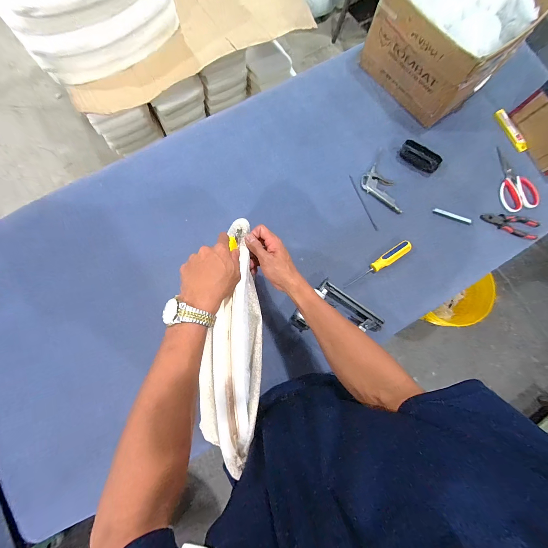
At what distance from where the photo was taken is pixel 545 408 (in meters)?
1.245

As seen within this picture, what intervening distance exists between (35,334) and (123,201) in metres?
0.393

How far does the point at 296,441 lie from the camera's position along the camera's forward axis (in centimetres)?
32.2

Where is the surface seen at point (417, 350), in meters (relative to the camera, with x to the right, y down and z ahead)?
(0.805, 0.428, 1.393)

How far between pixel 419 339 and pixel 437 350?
0.113 meters

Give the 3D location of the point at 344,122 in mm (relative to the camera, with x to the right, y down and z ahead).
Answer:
(203, -435, 712)

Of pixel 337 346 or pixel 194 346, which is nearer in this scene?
pixel 194 346

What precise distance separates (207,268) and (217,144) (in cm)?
49.4

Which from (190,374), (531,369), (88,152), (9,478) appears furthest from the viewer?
(88,152)

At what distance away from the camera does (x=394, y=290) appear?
658 mm

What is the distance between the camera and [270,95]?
0.733m

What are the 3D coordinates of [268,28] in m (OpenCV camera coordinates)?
(-0.018, -0.843, 0.853)

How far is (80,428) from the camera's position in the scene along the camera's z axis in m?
0.620

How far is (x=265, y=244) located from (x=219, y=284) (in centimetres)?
15.2

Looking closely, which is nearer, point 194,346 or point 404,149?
point 194,346

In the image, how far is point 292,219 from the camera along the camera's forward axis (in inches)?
26.47

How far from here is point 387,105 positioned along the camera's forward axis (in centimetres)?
71.9

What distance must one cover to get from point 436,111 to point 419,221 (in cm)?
30.0

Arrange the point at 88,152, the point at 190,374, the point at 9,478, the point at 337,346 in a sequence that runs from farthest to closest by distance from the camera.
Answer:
the point at 88,152
the point at 9,478
the point at 337,346
the point at 190,374

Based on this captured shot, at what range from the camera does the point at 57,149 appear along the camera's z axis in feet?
4.820

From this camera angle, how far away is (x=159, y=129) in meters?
1.148

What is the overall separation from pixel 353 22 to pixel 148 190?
1.822 m
